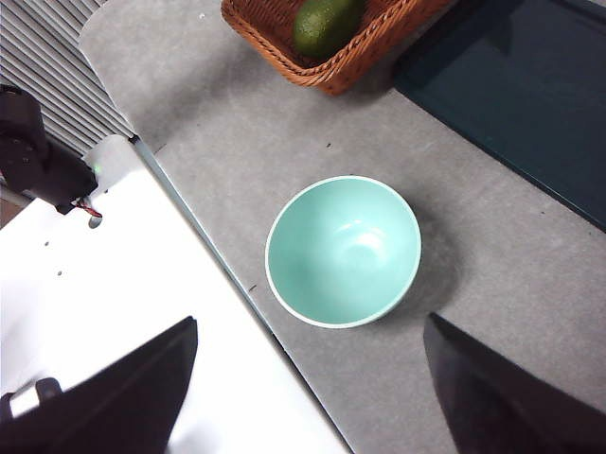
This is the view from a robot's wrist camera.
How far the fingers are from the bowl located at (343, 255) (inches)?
About 9.9 inches
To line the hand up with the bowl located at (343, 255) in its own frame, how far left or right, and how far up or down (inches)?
Right by 1.1 inches / down by 3.4 inches
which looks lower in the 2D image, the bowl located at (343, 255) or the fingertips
The fingertips
